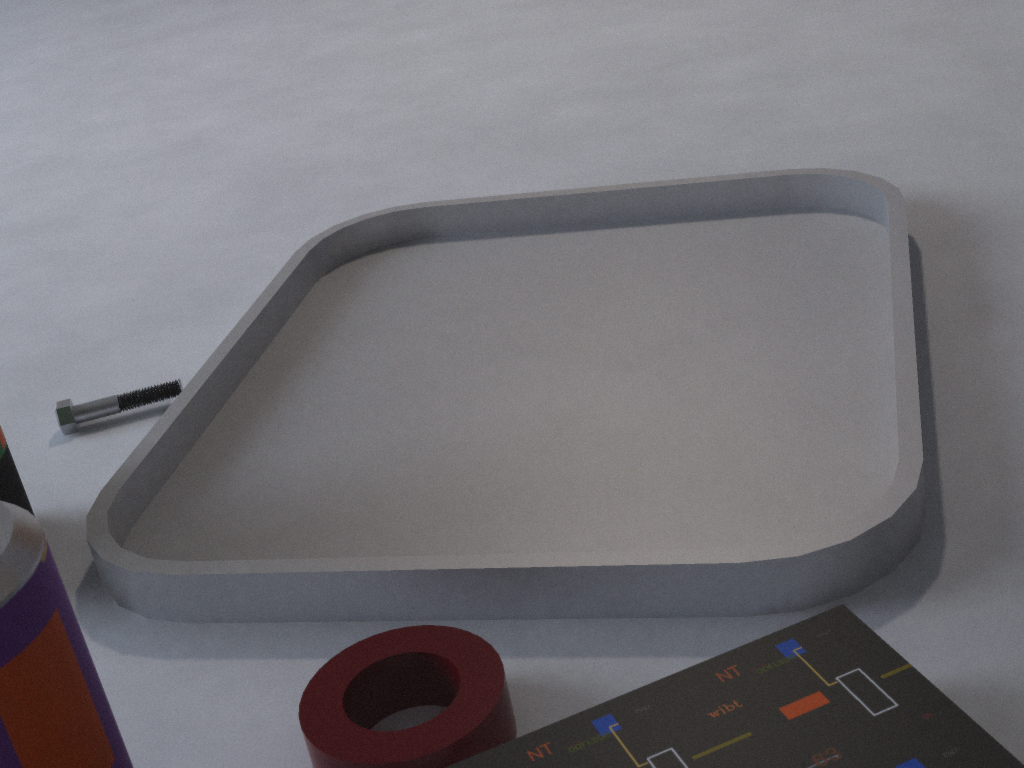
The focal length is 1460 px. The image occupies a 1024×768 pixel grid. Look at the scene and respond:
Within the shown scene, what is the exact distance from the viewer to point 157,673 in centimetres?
44.7

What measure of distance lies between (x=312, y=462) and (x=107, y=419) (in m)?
0.119

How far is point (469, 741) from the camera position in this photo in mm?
370

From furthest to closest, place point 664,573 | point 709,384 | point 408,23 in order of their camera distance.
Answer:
point 408,23
point 709,384
point 664,573

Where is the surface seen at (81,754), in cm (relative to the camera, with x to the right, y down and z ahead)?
(-8.0, 6.9, 27.1)

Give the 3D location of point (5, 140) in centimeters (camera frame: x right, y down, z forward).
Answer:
(-36.4, -17.5, 105.1)

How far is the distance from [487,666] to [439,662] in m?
0.016

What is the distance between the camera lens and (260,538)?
500 millimetres

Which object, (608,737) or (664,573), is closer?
(608,737)

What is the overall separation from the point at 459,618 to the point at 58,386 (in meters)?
0.286

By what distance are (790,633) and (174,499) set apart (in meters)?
0.254

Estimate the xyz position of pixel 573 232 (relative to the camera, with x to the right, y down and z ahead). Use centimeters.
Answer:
(2.9, -7.2, 69.8)

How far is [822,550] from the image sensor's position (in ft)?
1.353

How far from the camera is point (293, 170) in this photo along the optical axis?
2.855 feet

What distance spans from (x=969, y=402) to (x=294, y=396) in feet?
0.858

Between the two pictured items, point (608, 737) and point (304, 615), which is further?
point (304, 615)

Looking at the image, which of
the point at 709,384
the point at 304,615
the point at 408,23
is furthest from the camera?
the point at 408,23

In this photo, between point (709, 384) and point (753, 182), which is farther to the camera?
point (753, 182)

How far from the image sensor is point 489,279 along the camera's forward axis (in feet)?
2.182

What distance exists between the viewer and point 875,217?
64.9 centimetres

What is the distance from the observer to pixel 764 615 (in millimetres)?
421

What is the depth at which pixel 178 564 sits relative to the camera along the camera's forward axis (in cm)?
46.4

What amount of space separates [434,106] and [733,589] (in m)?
0.583
